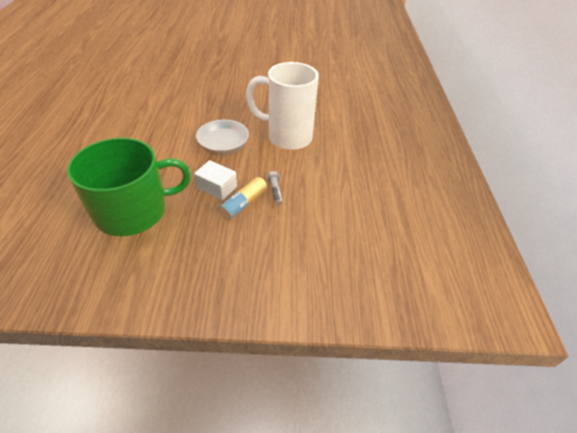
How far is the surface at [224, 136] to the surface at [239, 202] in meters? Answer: 0.16
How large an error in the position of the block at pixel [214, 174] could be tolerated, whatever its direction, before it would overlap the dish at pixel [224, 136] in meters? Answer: 0.04
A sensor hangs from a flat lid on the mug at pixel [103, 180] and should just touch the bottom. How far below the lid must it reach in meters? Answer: 0.07
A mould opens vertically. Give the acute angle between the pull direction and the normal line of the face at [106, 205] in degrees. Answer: 89
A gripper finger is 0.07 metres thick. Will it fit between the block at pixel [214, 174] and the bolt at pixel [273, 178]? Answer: no
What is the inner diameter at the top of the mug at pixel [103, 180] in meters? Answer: 0.09
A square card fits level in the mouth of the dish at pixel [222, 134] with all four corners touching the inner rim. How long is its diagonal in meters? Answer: 0.07
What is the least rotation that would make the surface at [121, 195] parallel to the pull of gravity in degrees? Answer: 0
